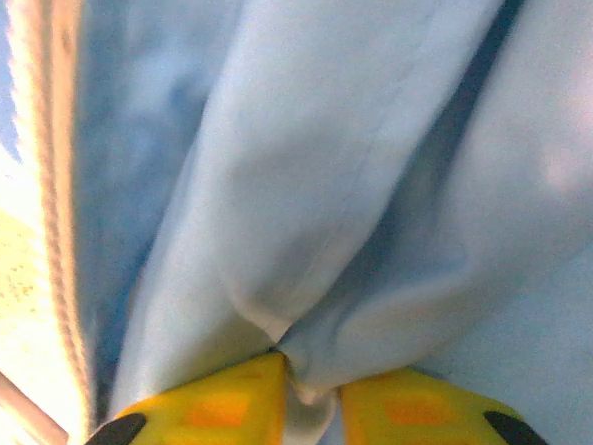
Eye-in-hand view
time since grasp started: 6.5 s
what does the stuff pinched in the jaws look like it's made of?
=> It looks like a thin, soft woven fabric.
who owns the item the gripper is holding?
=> can't tell from the photo
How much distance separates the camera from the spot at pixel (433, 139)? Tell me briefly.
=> Approximately 6.7cm.
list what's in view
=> blue cloth, zipper-like strip, yellow gripper fingers
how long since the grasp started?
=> 6.5 s
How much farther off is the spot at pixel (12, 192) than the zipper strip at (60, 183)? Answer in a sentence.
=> It's 8.3cm farther away.
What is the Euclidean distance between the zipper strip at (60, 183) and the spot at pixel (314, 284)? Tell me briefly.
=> Approximately 5.8cm.
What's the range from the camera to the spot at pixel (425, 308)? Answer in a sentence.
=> The depth is 7.0cm.
